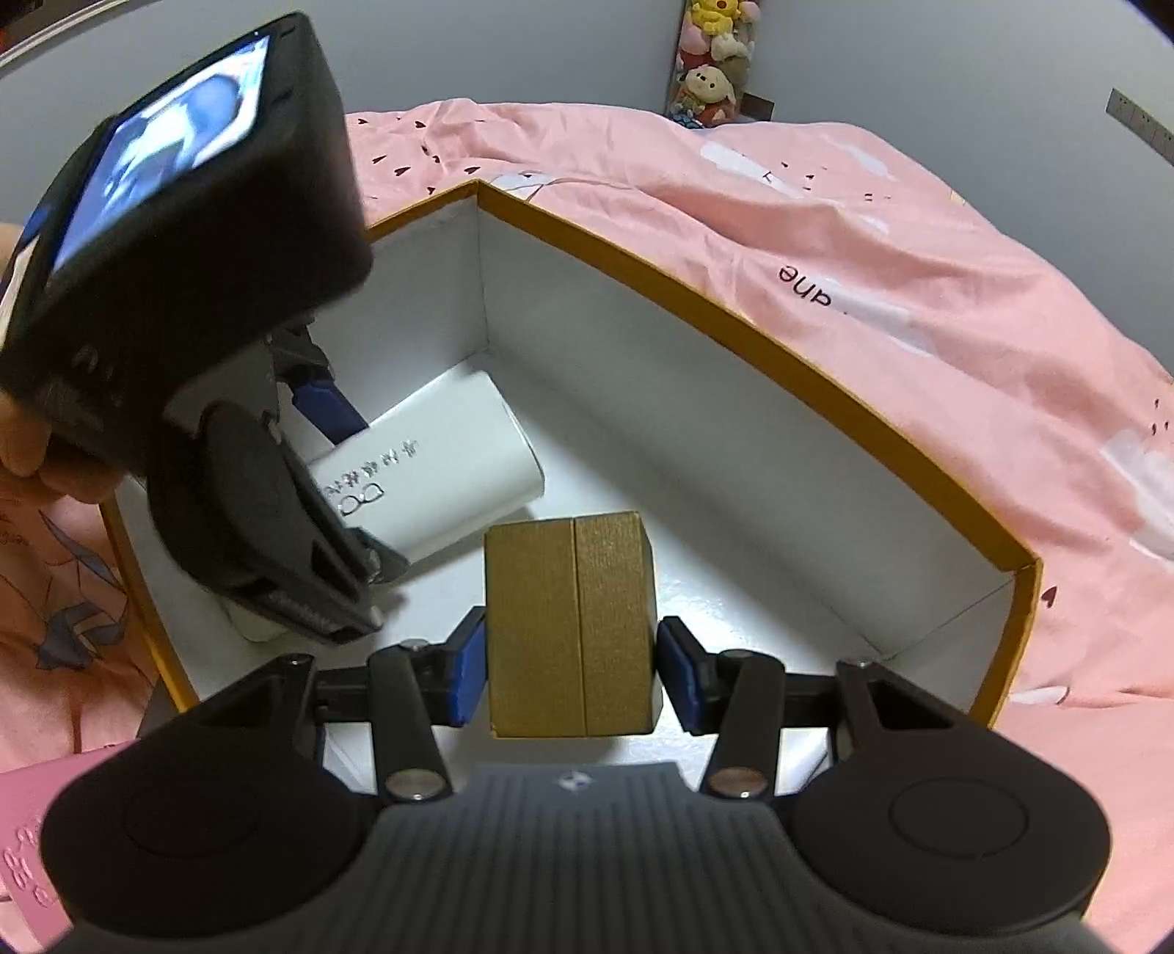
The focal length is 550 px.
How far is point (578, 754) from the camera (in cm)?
20.7
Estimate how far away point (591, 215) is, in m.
0.375
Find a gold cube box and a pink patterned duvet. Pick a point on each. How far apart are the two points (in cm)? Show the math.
Gold cube box: at (569, 588), depth ≈ 12.9 cm
Pink patterned duvet: at (825, 236), depth ≈ 40.2 cm
Gap in the image plane ≈ 32.7 cm
Depth gap = 40.2 − 12.9 = 27.3 cm
Distance = √(gap in the image plane² + depth gap²) = √(32.7² + 27.3²) = 42.6 cm
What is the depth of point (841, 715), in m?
0.075
